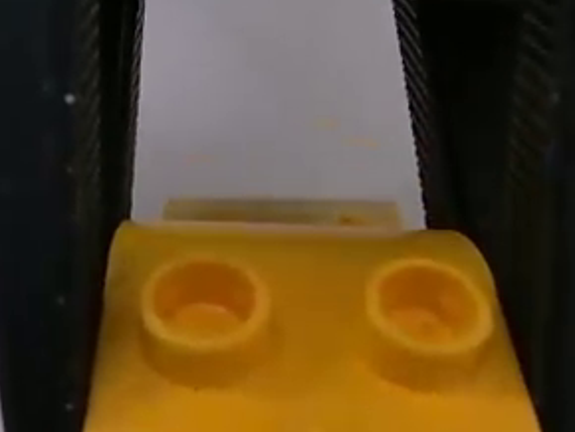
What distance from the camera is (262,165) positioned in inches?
6.69

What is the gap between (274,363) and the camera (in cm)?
6.3

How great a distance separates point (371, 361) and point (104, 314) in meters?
0.022

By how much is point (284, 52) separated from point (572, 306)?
15.3 cm

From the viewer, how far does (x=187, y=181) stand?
166mm

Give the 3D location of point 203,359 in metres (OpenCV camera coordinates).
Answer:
(-0.007, 0.011, 0.060)

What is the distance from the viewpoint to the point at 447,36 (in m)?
0.083

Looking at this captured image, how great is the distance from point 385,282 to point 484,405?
13 millimetres

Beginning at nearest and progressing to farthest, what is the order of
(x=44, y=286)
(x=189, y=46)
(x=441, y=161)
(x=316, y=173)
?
(x=44, y=286), (x=441, y=161), (x=316, y=173), (x=189, y=46)

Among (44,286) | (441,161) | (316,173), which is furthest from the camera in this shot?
(316,173)

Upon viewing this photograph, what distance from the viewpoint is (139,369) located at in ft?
0.197

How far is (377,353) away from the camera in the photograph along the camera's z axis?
62mm

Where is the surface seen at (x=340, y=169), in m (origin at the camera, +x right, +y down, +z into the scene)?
(0.011, -0.010, 0.170)

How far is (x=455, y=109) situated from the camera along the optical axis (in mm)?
79

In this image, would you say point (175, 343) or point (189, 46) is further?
point (189, 46)

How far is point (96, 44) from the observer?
6.2cm

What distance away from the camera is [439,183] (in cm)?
8.2

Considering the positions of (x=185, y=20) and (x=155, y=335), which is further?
(x=185, y=20)

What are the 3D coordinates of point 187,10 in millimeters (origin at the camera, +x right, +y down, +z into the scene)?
(-28, -56, 219)

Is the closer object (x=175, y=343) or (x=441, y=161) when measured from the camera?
(x=175, y=343)

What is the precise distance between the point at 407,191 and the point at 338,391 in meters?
0.108
